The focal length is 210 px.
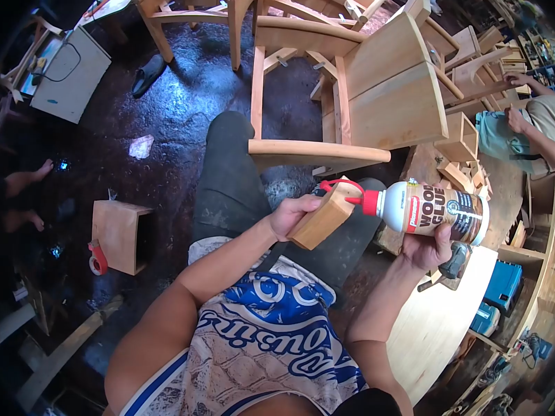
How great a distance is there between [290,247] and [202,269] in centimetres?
20.3

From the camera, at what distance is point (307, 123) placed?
3.511ft

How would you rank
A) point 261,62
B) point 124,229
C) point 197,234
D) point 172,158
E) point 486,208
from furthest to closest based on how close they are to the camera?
point 172,158 > point 124,229 > point 261,62 > point 197,234 > point 486,208

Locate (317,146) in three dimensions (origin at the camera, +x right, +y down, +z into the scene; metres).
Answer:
(0.093, -0.146, 0.488)

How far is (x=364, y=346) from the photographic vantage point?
33.0 centimetres

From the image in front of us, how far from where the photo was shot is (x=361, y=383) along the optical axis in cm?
20.9

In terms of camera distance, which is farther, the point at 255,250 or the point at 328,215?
the point at 255,250

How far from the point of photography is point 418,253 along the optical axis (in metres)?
0.261

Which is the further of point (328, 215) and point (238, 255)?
point (238, 255)

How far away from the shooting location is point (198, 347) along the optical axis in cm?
19.0

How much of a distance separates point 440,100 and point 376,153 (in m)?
0.225

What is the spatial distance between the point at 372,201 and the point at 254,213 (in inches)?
11.72

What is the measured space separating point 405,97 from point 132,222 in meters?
1.106

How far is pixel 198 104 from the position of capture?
3.295ft

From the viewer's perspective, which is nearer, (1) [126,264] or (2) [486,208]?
(2) [486,208]

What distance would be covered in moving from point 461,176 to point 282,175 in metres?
0.817

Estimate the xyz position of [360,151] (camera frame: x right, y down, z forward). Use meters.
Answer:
(0.206, -0.144, 0.492)

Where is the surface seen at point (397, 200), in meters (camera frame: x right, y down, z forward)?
(0.147, -0.010, 0.233)

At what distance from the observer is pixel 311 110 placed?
109.0cm

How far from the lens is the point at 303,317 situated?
347 mm

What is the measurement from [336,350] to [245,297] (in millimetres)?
191

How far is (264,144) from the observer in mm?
470

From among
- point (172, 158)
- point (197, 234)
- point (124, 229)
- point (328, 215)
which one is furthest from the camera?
point (172, 158)
